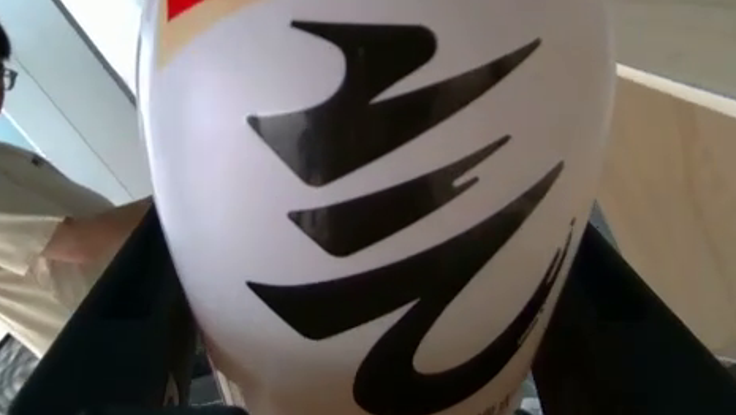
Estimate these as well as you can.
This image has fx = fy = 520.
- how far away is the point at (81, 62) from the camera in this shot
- 216 centimeters
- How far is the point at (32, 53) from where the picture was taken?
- 207 centimeters
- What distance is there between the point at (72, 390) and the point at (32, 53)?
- 254 centimeters
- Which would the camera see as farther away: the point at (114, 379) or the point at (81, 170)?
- The point at (81, 170)
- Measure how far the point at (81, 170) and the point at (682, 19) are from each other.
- 237 centimeters
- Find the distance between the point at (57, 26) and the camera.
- 207 centimeters
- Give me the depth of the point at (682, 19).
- 62 centimeters
